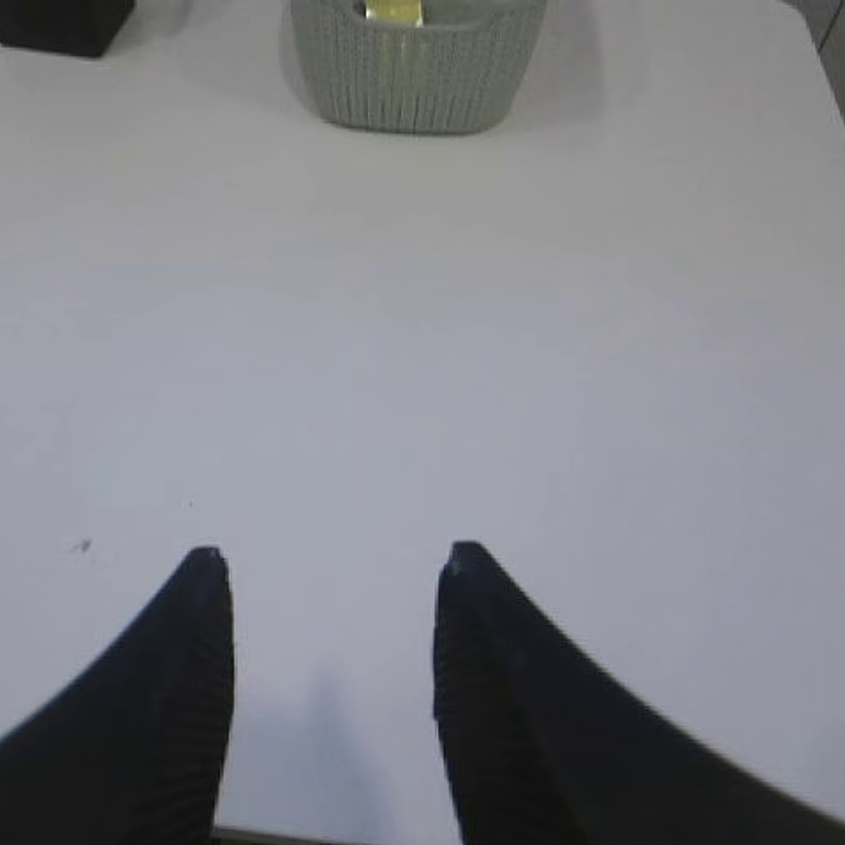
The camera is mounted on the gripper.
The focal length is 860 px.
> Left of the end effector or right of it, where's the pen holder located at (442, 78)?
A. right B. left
A
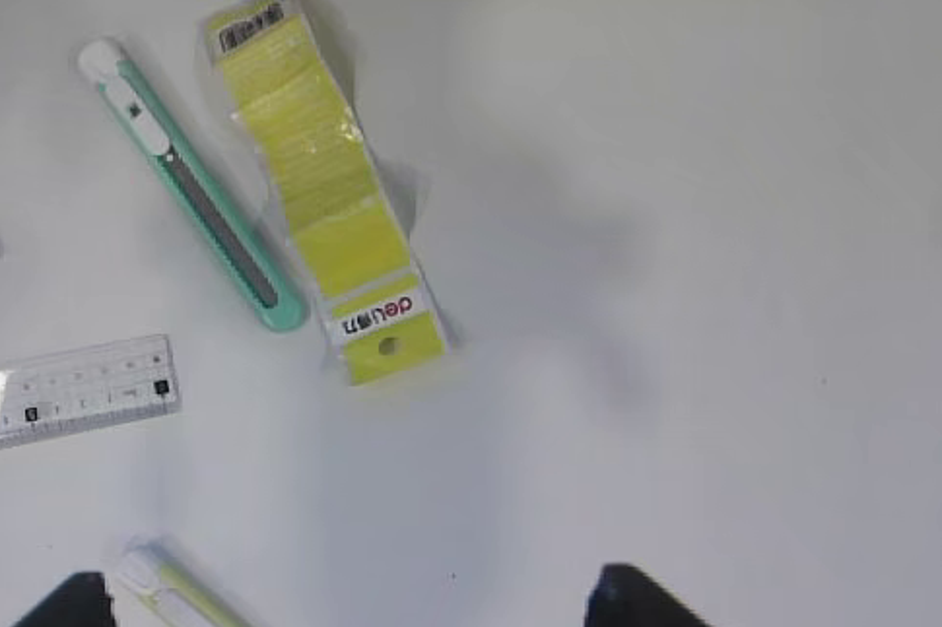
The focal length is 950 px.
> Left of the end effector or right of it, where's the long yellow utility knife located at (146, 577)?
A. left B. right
A
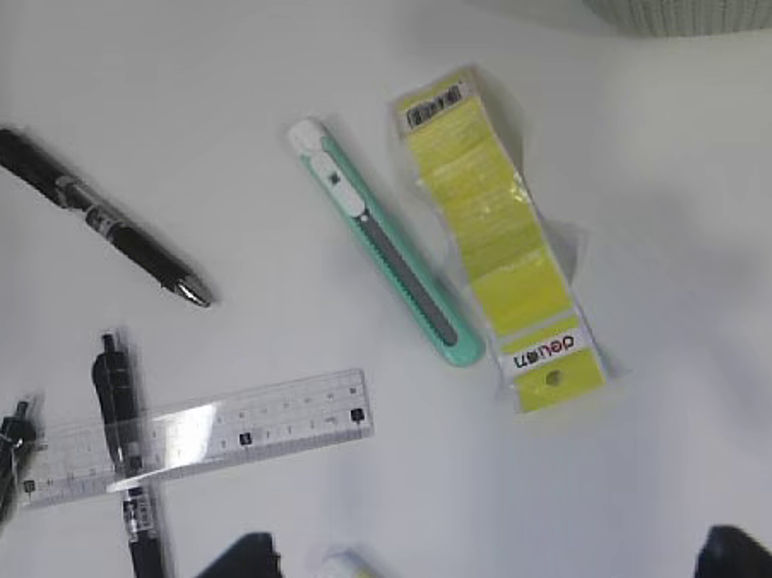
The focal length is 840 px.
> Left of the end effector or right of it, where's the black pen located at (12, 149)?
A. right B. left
B
